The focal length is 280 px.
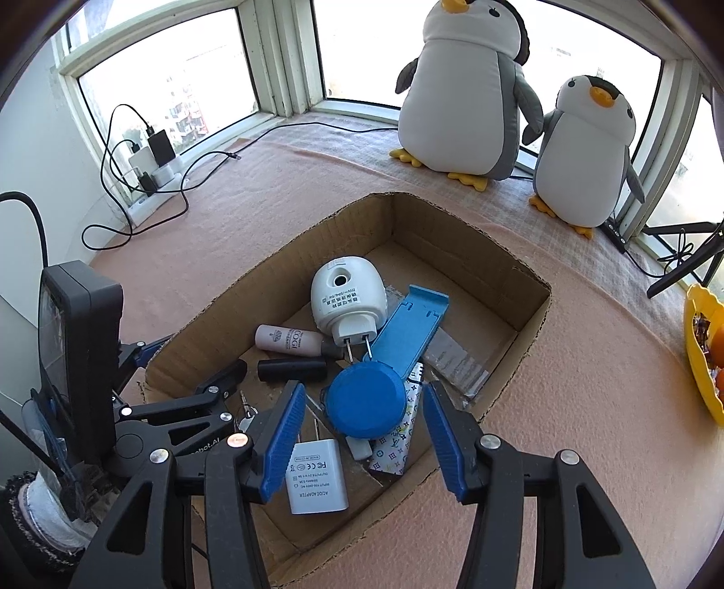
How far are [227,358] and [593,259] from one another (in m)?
0.419

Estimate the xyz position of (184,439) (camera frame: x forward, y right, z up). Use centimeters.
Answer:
(12.1, -9.9, -6.9)

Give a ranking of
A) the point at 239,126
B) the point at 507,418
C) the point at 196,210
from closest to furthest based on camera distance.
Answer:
1. the point at 507,418
2. the point at 196,210
3. the point at 239,126

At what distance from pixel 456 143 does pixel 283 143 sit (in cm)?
31.8

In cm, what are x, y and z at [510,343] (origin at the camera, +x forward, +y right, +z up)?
(20.5, 11.9, -2.3)

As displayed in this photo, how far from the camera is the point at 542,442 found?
6.60 inches

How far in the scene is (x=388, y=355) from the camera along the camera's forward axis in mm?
197

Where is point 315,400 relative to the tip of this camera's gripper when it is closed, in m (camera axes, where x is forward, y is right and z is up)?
(0.065, -0.036, -0.025)

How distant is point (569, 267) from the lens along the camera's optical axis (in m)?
0.250

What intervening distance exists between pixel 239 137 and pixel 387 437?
62.0cm

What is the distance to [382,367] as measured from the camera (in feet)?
0.557

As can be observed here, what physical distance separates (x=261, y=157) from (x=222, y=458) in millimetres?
489

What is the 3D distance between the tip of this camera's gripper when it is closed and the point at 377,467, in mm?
68

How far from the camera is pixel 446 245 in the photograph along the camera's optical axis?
0.226 meters

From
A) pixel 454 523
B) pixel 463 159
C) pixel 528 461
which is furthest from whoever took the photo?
pixel 463 159

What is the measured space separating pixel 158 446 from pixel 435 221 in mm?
247

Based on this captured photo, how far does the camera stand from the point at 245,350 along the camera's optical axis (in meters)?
0.220

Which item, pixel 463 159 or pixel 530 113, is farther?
pixel 463 159

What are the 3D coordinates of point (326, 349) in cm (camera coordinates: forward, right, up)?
(20.1, -2.7, -2.5)

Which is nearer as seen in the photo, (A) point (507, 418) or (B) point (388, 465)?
(B) point (388, 465)

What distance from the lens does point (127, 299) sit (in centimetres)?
26.9

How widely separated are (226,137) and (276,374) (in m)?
0.551

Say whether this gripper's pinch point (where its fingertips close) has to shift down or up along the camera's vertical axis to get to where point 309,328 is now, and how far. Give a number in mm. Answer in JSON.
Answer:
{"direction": "up", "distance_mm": 25}

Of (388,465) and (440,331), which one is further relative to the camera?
(440,331)

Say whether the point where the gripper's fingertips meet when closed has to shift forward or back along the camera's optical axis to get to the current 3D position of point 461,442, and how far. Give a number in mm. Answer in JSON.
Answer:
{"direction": "back", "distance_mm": 54}

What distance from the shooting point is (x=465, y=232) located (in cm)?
20.2

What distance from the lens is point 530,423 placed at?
0.581 feet
